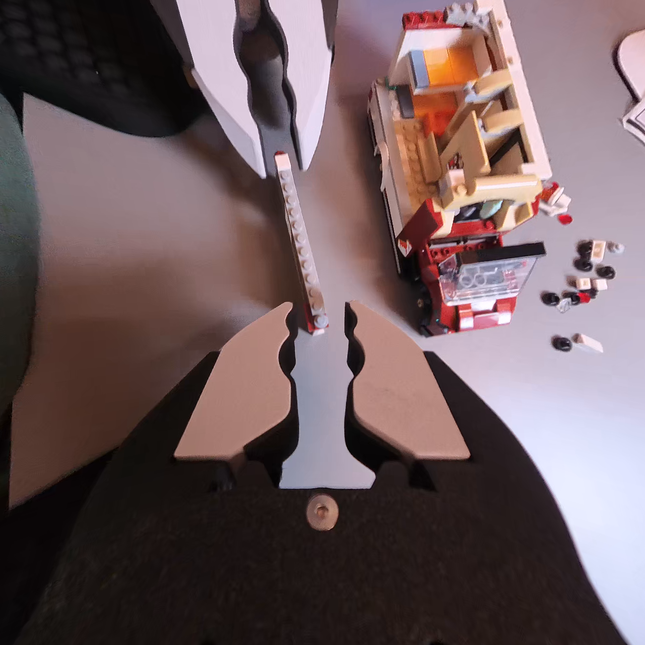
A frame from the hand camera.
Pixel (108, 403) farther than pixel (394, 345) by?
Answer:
7.3 centimeters
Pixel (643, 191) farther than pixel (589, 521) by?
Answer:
4.1 centimeters
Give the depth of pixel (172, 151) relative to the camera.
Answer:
19.7 centimeters
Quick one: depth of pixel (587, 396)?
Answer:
19.7 centimeters
